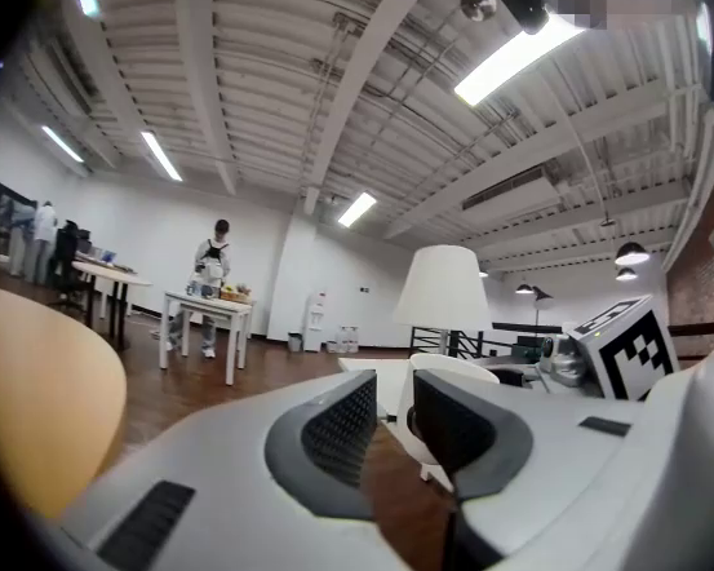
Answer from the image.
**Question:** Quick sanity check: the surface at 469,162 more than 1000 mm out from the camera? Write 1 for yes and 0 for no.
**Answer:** 1

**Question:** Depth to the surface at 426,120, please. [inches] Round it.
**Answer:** 59 in

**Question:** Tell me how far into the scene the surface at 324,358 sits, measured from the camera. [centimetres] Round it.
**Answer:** 299 cm

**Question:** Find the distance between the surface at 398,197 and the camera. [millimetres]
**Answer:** 2995 mm

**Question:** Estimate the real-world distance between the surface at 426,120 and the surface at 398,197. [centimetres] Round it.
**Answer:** 151 cm

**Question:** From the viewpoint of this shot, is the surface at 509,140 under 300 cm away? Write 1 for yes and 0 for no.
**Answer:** 1

